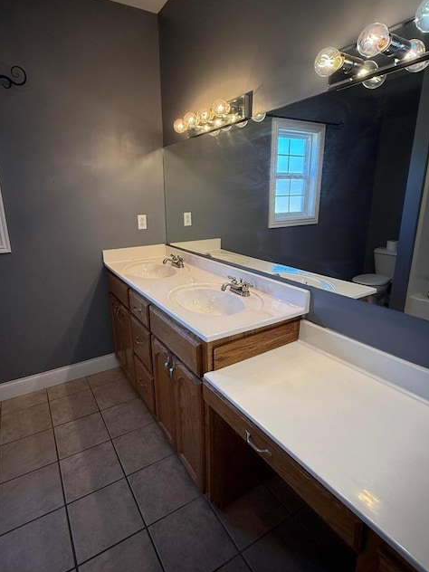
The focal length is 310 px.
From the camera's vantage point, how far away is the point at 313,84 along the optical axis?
4.00 ft

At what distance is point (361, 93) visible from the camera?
108 cm

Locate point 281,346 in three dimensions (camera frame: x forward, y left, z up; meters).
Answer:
(1.38, -0.29, -0.26)

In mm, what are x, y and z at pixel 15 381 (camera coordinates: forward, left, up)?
(2166, 1432, -682)

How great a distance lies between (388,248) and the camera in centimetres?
109

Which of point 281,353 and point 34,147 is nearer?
point 281,353

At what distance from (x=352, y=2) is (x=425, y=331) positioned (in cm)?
111

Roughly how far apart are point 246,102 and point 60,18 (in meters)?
1.36

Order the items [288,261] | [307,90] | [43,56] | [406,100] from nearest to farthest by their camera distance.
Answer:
[406,100] < [307,90] < [288,261] < [43,56]

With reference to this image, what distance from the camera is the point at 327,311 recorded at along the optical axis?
1317 millimetres

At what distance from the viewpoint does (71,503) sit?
1.44 m

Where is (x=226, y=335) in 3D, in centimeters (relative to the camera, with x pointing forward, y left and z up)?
(118, -4, -18)

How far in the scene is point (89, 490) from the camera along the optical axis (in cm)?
150

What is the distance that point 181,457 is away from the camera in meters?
1.59

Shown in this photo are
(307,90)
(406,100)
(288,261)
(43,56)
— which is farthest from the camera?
(43,56)

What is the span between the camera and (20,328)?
6.92 feet

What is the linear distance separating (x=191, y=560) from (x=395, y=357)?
3.61 feet

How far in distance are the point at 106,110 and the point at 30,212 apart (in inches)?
34.3

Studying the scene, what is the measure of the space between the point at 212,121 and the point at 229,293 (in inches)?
39.2

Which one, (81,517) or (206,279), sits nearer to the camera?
(81,517)

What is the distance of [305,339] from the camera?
1.41 meters

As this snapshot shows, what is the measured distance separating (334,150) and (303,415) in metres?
0.98
